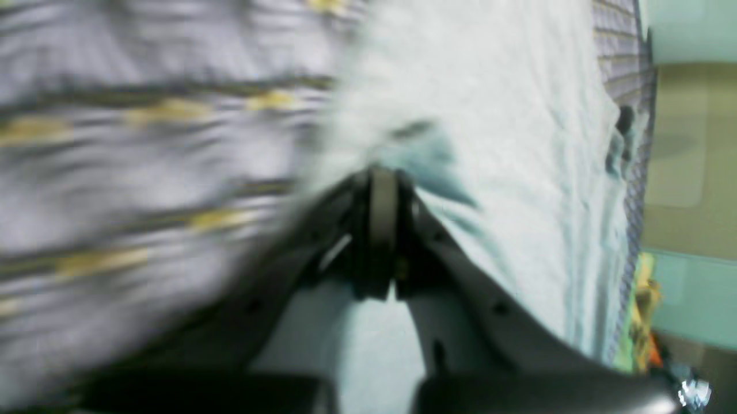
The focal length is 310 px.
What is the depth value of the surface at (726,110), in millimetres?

614 mm

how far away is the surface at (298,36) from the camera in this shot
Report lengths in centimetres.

8.4 cm

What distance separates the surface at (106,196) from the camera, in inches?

2.4 in

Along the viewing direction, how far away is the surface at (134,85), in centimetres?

6.2 cm

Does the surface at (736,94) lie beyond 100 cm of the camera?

no

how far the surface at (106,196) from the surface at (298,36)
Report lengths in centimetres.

6.0 cm

